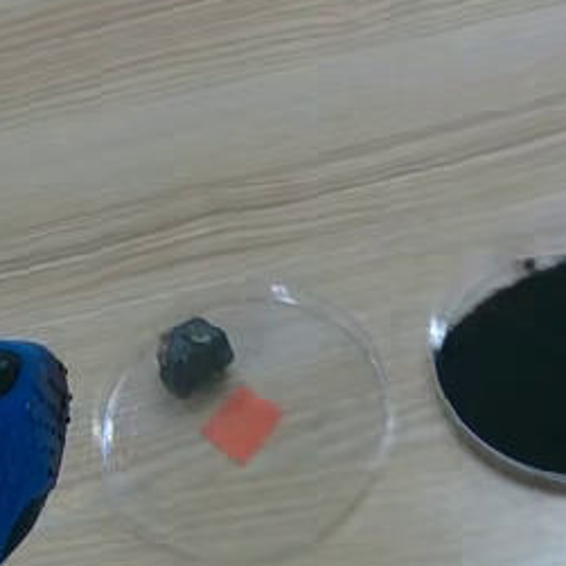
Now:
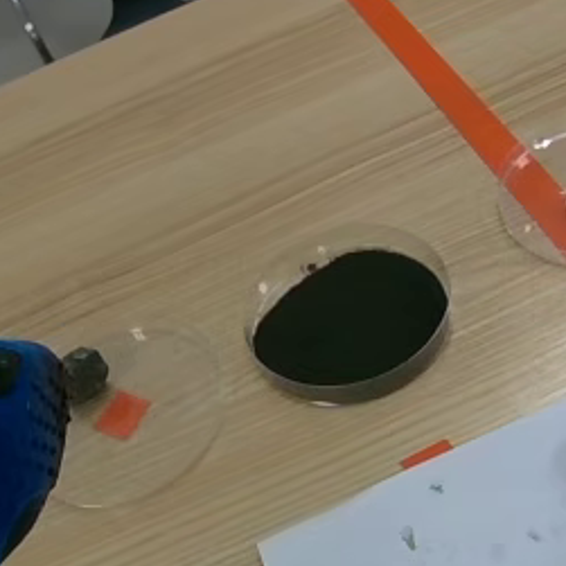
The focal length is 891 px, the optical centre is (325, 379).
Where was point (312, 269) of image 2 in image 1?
[530, 268]
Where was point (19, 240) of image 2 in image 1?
[130, 121]
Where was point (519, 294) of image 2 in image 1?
out of view
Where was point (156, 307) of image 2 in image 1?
[305, 270]
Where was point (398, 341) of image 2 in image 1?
out of view
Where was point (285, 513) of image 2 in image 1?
out of view
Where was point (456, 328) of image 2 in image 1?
out of view
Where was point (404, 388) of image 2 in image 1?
out of view
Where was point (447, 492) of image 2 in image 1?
out of view
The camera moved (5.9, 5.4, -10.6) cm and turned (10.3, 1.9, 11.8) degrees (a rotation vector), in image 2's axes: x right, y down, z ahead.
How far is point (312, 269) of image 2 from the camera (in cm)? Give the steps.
Same point in image 1: (530, 268)
Lens distortion: small
With the camera's turn undone = (530, 268) rotated by (-10.3, -1.9, -11.8) degrees = (487, 392)
Parallax in x = 487 - 312 = 175 px
Pixels from centre = 487 - 325 = 162 px
Depth = (focal length · move right - pixels from centre · move ahead) / parallax = (891 · 5.9 - 162 · (-10.6)) / 175 = (5256.9 - (-1717.2)) / 175 = 6974.1 / 175 = 39.9 cm
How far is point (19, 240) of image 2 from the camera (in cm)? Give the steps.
Same point in image 1: (130, 121)
Lens distortion: small
With the camera's turn undone = (130, 121) rotated by (-10.3, -1.9, -11.8) degrees = (74, 332)
Parallax in y = 332 - 240 = 92 px
Pixels from centre = 332 - 379 = -47 px
Depth = (focal length · move down - pixels from centre · move ahead) / parallax = (891 · 5.4 - (-47) · (-10.6)) / 92 = (4811.4 - 498.2) / 92 = 4313.2 / 92 = 46.9 cm
